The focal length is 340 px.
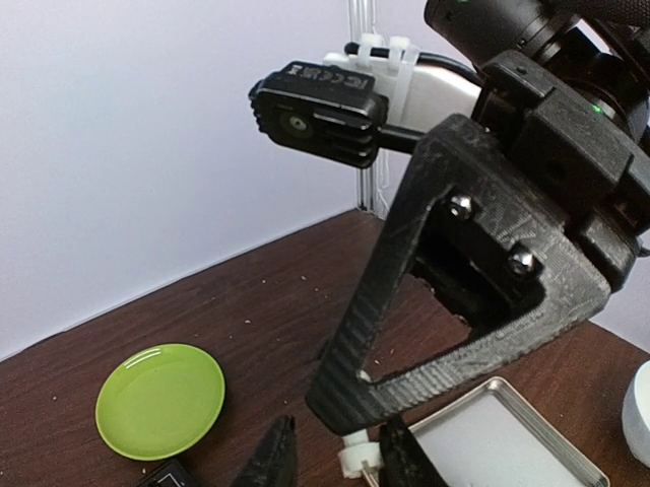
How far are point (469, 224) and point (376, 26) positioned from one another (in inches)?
25.18

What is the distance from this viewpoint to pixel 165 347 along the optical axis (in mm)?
357

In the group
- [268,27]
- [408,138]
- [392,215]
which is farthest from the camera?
[268,27]

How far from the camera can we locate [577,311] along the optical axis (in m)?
0.066

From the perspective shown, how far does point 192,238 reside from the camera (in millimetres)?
530

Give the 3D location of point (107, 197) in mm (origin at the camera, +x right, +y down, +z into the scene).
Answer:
(-328, -82, 417)

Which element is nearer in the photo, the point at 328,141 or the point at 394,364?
the point at 328,141

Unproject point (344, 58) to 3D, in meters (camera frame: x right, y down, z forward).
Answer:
(0.004, -0.075, 0.117)

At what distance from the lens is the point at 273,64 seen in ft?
1.652

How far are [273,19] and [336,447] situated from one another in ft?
1.970

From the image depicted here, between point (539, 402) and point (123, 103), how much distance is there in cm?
62.8

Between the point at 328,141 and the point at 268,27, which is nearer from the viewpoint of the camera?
the point at 328,141

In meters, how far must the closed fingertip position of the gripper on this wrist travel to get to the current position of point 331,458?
0.211

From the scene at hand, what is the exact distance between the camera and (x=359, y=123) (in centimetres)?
11.2

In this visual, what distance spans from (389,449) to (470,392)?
0.889 ft

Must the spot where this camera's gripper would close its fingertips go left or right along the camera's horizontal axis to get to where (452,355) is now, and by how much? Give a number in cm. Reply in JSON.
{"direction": "right", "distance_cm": 2.6}

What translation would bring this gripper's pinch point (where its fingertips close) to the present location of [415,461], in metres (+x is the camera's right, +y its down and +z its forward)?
(0.017, -0.006, -0.027)

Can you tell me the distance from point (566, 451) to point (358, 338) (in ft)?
0.979

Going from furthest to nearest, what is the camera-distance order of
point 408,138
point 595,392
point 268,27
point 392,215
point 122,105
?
point 268,27, point 122,105, point 595,392, point 408,138, point 392,215

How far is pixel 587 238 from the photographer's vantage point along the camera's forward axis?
2.67 inches

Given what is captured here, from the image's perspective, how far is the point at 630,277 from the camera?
33.8 centimetres

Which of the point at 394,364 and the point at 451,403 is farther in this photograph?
the point at 394,364

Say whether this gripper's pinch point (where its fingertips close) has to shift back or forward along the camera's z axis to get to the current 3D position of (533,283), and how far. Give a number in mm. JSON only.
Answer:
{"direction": "back", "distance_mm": 20}

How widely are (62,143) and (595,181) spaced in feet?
1.750

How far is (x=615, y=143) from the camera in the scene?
0.199 feet

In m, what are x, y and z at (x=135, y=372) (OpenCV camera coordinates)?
(-0.228, 0.136, 0.332)

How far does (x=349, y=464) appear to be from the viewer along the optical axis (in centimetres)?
8.0
